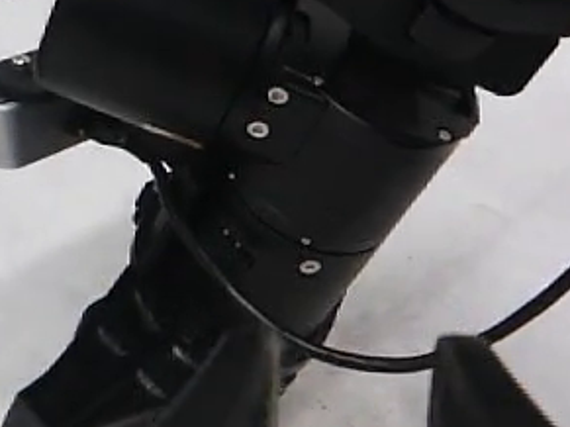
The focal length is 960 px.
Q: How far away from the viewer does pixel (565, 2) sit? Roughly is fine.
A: roughly 8 in
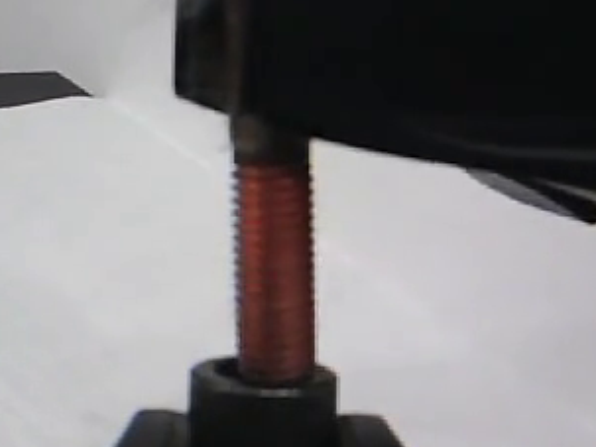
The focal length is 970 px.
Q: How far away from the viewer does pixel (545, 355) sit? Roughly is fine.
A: roughly 27 in
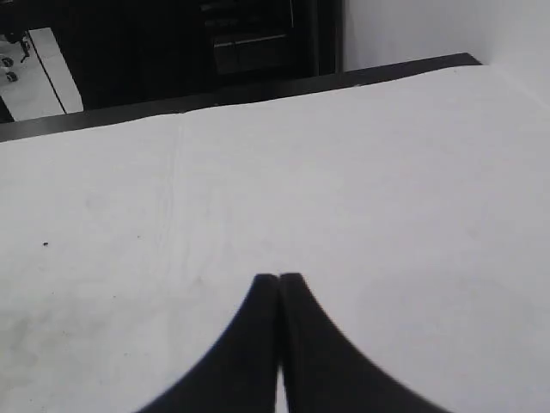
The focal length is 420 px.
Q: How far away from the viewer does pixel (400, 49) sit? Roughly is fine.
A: roughly 30 in
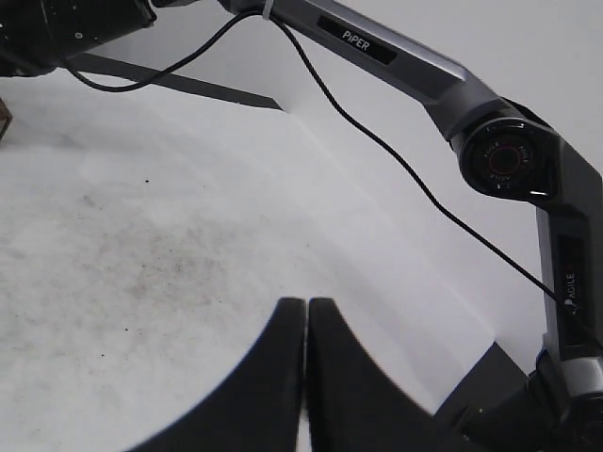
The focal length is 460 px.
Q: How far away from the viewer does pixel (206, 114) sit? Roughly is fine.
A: roughly 29 in
